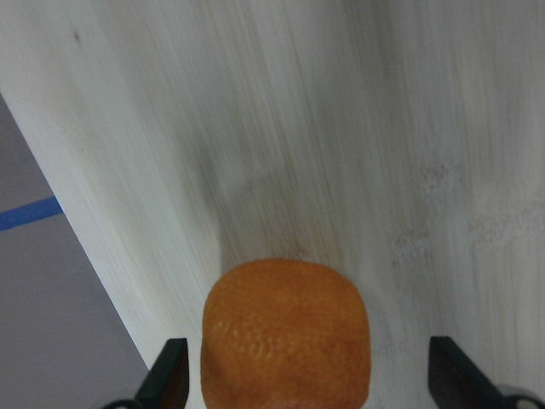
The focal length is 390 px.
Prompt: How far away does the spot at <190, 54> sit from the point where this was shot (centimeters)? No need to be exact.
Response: 15 centimeters

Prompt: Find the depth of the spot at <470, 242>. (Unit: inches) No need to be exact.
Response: 7 inches

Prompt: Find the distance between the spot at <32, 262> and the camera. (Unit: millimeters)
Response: 201 millimeters

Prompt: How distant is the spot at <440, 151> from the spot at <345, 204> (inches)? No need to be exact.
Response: 2 inches

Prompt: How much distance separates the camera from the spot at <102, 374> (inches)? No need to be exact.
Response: 9 inches

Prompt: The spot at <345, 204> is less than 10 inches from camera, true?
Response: yes

